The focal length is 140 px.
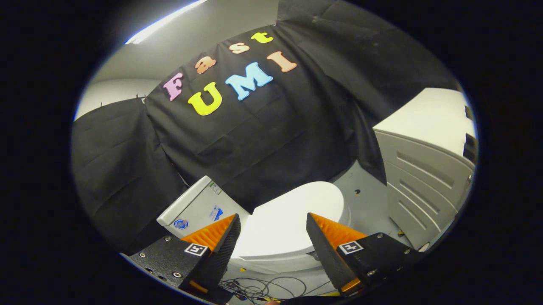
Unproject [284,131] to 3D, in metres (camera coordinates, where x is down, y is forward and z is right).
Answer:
(-0.238, 1.045, 0.064)

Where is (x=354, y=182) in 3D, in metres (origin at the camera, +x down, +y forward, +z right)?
(0.194, 0.832, 0.539)

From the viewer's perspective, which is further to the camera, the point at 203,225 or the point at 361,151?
the point at 361,151

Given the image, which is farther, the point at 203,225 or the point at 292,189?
the point at 292,189

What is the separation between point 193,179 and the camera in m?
1.08

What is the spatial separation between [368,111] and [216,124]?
1.20m

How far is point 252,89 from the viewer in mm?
1002

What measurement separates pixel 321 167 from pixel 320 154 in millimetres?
129

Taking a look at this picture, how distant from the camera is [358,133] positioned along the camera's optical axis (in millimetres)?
962

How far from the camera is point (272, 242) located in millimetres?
316

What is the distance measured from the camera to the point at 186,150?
107.3 centimetres

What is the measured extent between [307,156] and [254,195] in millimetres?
595

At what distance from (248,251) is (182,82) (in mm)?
1695

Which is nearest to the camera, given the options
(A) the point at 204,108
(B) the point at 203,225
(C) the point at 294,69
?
(B) the point at 203,225

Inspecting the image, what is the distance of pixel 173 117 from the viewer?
1.03 m

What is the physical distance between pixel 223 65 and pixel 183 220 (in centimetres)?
142.8

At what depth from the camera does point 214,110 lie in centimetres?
106.3

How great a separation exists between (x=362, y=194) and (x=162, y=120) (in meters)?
1.84

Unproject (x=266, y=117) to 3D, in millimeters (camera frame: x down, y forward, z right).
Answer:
(-358, 1036, -74)

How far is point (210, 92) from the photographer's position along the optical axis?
3.410 ft

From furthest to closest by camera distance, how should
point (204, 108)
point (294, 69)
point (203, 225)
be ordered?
point (204, 108), point (294, 69), point (203, 225)

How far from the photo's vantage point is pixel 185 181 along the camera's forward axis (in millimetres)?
1082
